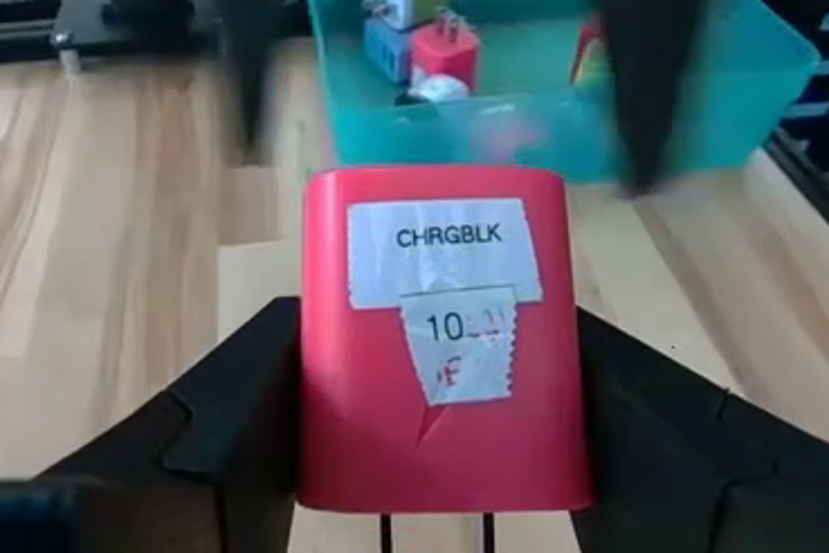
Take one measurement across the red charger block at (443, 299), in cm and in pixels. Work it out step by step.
Real size ≈ 3.8 cm
Edges: (443, 167), (443, 511)
Size in the image = 511 - 167 = 344 px
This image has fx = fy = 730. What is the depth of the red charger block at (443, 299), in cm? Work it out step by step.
Depth = focal length * real size / size in the image = 730 * 3.8 / 344 = 8.1 cm
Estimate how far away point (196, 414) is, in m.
0.071
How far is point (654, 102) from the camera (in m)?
0.099
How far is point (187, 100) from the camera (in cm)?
47.3
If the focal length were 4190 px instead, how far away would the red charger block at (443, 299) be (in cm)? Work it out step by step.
Depth = focal length * real size / size in the image = 4190 * 3.8 / 344 = 46.3 cm
